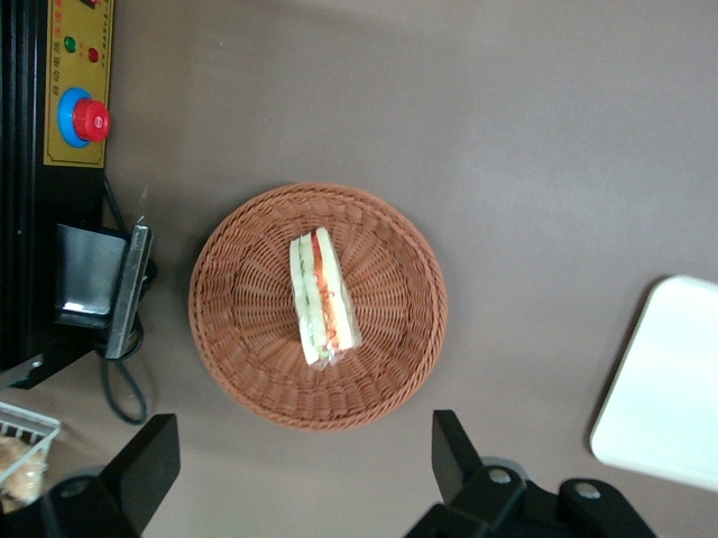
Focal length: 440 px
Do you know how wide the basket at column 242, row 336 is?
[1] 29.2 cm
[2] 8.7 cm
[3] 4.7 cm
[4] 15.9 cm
[1] 29.2 cm
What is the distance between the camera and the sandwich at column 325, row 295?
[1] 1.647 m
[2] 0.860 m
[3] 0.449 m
[3] 0.449 m
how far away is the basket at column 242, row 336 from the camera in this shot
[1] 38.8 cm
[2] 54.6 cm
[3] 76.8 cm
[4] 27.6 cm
[2] 54.6 cm
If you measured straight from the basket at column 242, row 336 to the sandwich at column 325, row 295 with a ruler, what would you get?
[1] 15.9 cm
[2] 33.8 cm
[1] 15.9 cm
